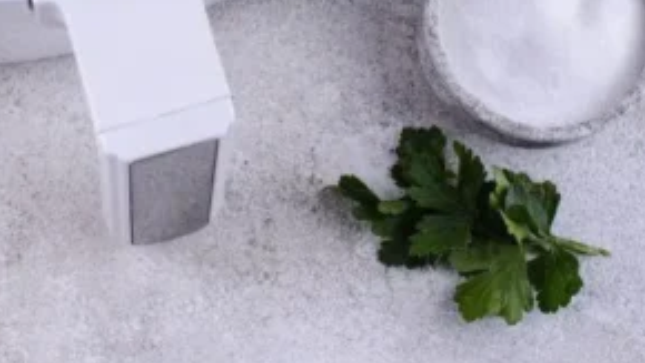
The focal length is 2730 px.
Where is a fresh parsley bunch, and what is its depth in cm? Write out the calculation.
Location: (472, 228)
Edge pixels: (343, 177), (579, 290)
Size in the image = sqrt((579 - 343)**2 + (290 - 177)**2) = 262 px
Actual size ~ 8.6 cm
Distance from the camera = focal length * actual size / size in the image = 2730 * 8.6 / 262 = 89.6 cm
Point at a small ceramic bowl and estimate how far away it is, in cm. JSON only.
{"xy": [448, 70], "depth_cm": 90.1}
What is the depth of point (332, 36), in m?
0.94
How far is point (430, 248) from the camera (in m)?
0.89
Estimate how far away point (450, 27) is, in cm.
90.7
